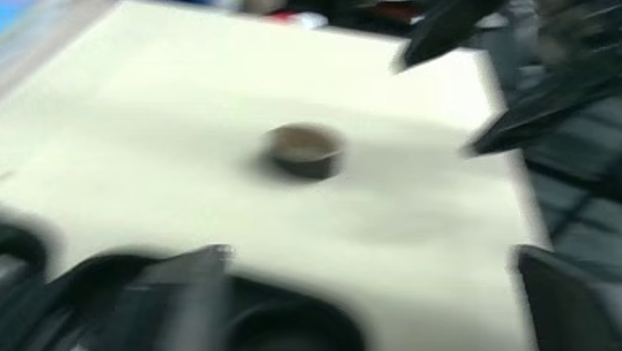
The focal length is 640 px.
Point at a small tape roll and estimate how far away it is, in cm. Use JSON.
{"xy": [306, 151], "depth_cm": 43.0}
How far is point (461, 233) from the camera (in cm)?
39.3
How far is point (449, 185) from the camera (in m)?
0.44
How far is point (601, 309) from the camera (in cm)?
7.7
